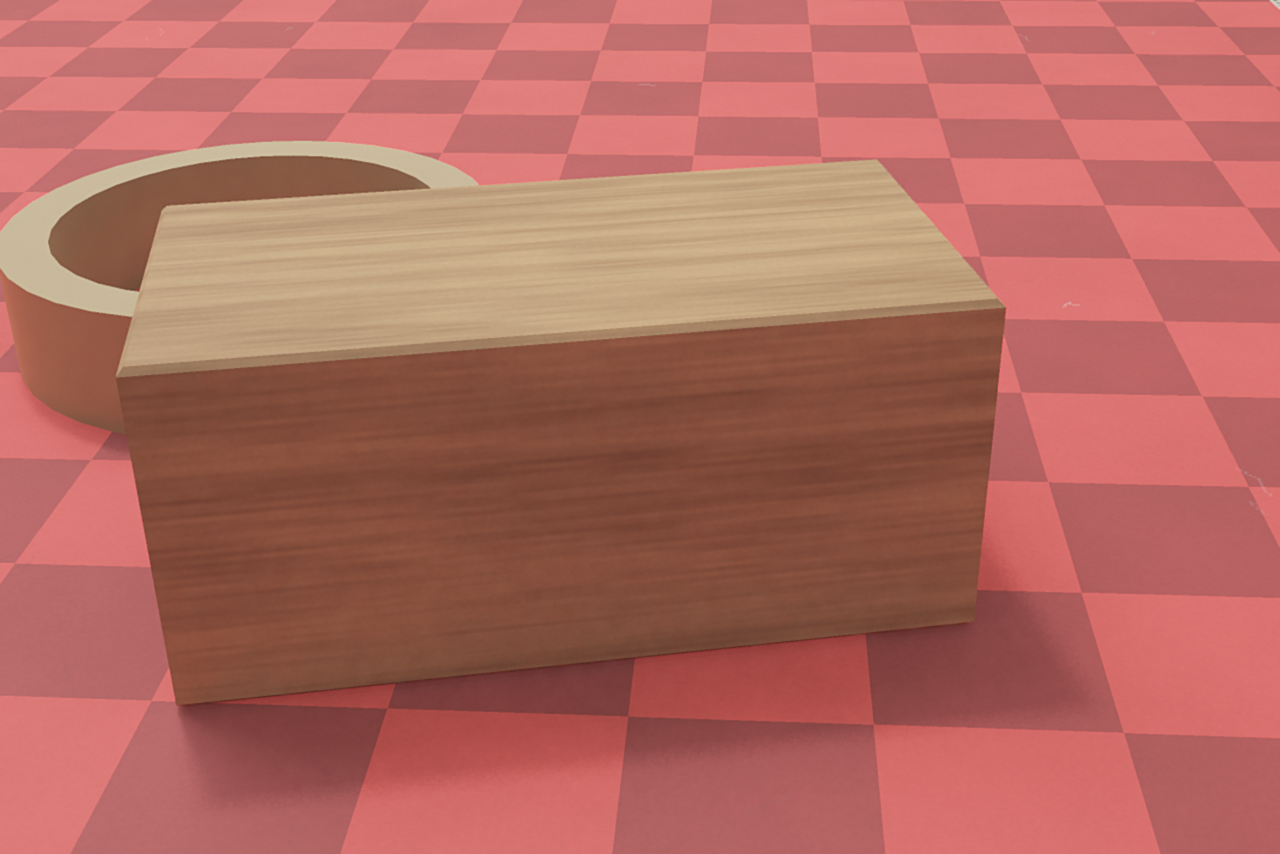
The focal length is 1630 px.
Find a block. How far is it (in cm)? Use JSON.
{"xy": [554, 425], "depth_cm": 21.3}
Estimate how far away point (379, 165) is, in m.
0.351
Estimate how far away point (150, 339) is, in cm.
20.8
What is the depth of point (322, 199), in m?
0.252
